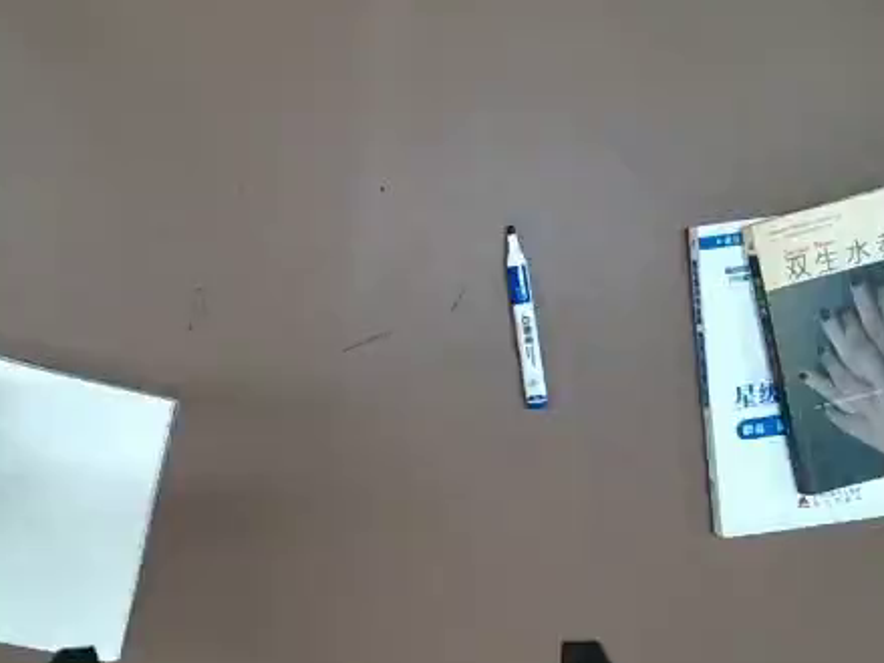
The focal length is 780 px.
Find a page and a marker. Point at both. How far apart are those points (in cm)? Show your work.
Page: pixel (67, 456), depth ≈ 57.8 cm
Marker: pixel (520, 271), depth ≈ 57.6 cm
Difference across the image ≈ 36.3 cm
Depth difference = 57.8 − 57.6 = 0.2 cm
Straight-line distance = √(difference across the image² + depth difference²) = √(36.3² + 0.2²) = 36.3 cm
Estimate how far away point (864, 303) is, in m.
0.568
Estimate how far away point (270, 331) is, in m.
0.585
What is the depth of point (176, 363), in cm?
58.6
